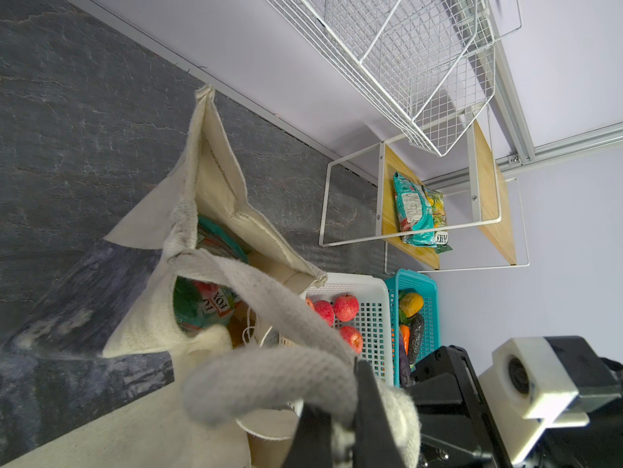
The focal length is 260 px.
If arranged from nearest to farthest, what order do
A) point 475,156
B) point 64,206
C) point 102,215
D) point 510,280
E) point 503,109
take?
point 64,206 < point 102,215 < point 475,156 < point 503,109 < point 510,280

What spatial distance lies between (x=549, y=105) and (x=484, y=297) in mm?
467

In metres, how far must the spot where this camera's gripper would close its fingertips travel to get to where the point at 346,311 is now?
0.48

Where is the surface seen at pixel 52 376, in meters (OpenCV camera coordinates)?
(-0.271, 0.140, 0.307)

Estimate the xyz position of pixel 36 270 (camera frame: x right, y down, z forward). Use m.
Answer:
(-0.290, 0.036, 0.310)

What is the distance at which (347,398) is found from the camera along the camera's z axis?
7.1 cm

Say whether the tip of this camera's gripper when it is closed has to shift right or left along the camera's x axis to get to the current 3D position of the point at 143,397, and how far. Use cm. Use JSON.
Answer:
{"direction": "left", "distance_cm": 21.4}

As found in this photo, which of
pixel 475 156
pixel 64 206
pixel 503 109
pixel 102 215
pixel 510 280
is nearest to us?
pixel 64 206

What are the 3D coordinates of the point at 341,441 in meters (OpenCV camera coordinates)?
(0.008, 0.049, 0.066)

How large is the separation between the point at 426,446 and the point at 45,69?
52.9 centimetres

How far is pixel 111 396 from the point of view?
1.092 ft

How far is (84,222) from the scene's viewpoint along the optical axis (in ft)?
1.12

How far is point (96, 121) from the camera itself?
1.188 ft

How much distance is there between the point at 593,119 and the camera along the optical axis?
519 mm

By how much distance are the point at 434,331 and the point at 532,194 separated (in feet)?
1.46

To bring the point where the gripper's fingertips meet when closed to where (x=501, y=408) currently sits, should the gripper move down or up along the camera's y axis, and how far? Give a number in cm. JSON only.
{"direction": "down", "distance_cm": 5.7}

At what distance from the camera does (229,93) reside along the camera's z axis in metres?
0.50

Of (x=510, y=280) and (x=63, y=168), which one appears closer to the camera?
(x=63, y=168)

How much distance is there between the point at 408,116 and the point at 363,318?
431 millimetres

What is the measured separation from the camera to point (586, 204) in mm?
566

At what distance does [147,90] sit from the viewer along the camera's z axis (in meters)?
0.41

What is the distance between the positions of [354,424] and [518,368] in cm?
13.5

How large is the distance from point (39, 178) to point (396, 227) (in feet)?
1.71

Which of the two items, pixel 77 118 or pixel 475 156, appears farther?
pixel 475 156

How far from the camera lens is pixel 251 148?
1.687 ft

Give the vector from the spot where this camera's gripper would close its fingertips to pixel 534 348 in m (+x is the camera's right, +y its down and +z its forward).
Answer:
(0.116, 0.010, 0.041)

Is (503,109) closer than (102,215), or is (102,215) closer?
(102,215)
